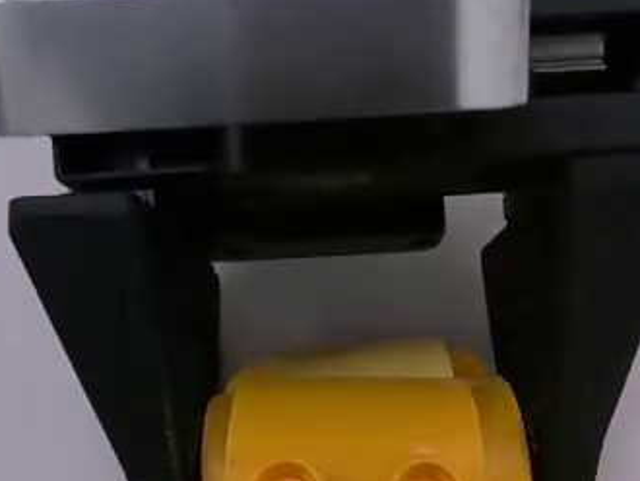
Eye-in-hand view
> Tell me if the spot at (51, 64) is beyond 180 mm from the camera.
nope
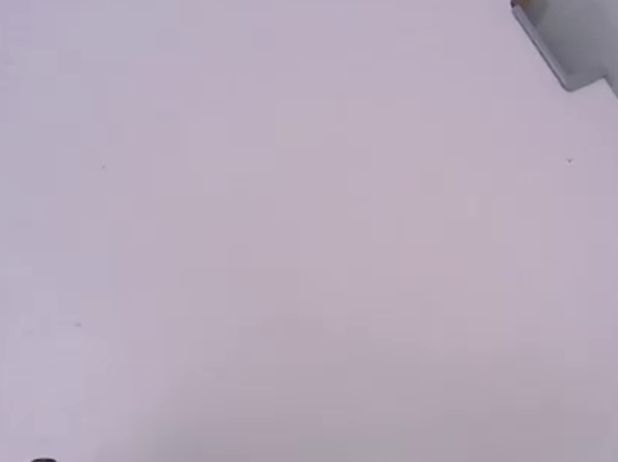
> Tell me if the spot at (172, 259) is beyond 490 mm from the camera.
nope
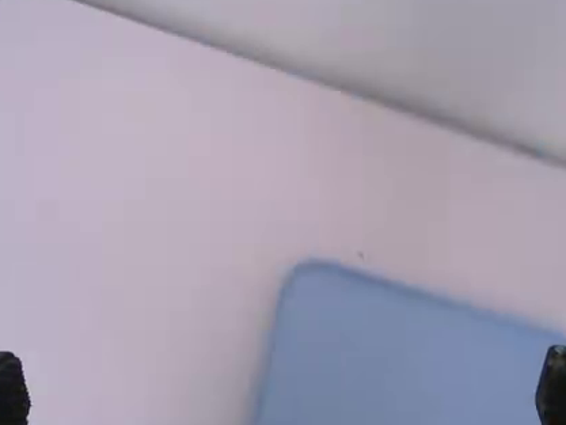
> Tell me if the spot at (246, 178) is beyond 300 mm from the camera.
yep
